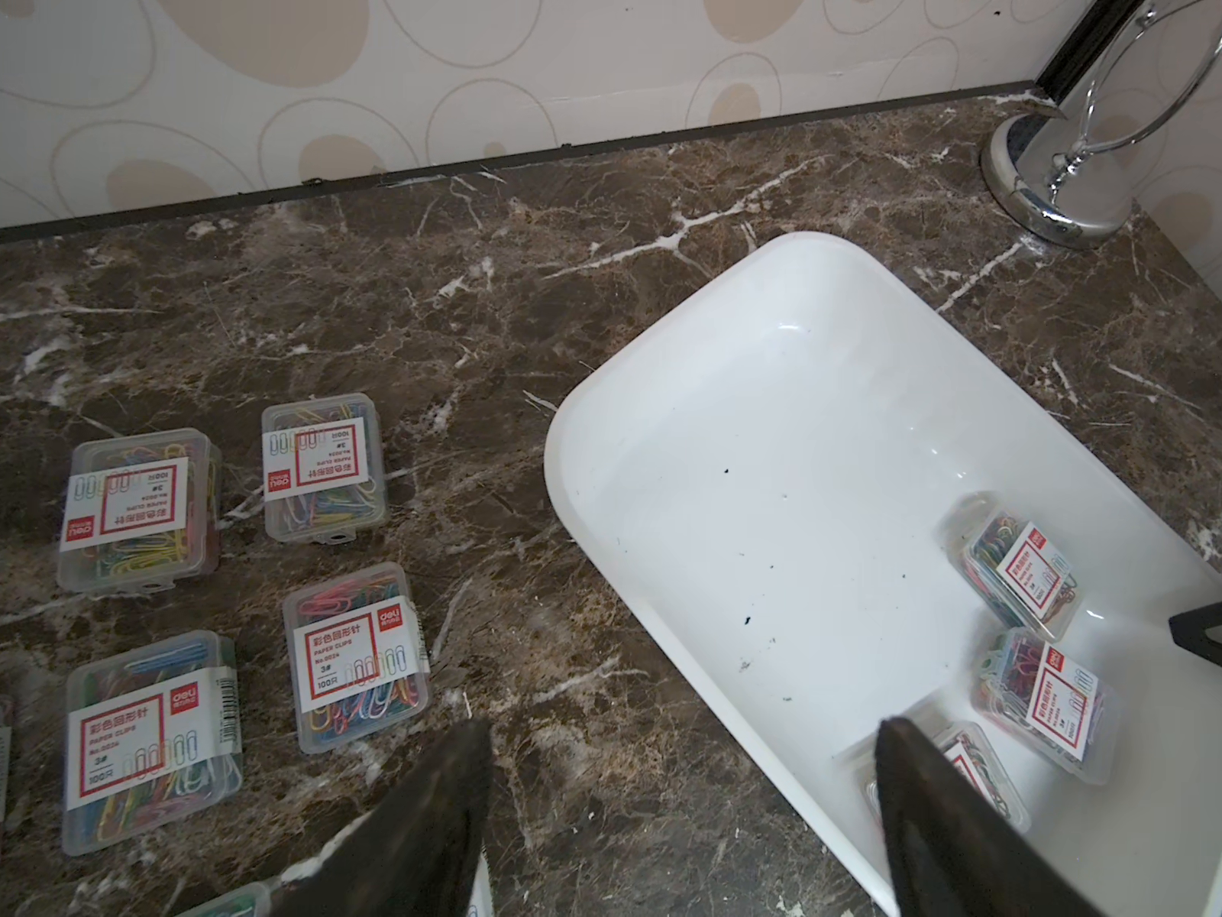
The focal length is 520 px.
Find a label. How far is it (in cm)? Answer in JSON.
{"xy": [164, 727], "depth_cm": 21.5}
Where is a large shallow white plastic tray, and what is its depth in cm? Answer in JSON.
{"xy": [765, 453], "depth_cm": 33.6}
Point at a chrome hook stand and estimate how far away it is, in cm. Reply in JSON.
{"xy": [1061, 189], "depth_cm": 47.5}
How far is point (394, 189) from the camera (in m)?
0.37
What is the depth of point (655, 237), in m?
0.39
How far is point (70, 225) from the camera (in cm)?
33.3
